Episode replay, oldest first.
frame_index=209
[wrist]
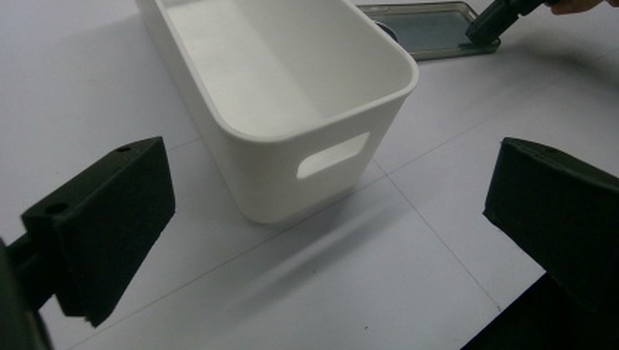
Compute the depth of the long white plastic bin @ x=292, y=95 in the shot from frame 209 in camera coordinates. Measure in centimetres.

25.7 cm

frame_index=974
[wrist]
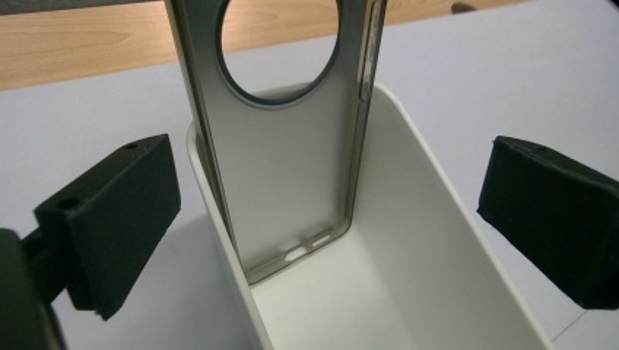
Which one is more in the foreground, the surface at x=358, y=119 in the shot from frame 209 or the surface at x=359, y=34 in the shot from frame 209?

the surface at x=358, y=119 in the shot from frame 209

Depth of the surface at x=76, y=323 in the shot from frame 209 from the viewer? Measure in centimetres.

16.0 cm

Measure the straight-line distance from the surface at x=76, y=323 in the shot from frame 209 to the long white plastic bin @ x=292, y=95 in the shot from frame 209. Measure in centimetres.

20.1 cm

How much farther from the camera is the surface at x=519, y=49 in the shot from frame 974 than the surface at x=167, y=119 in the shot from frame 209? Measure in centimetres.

13.5 cm

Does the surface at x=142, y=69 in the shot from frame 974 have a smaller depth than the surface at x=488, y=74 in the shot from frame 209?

yes

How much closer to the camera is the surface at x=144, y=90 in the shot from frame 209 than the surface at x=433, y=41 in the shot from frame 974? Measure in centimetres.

8.8 cm

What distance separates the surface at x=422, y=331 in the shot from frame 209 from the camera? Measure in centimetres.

17.2 cm

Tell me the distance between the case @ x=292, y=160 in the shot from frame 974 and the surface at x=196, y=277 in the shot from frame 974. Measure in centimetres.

9.1 cm

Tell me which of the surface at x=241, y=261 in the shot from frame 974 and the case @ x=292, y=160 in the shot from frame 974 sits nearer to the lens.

the case @ x=292, y=160 in the shot from frame 974

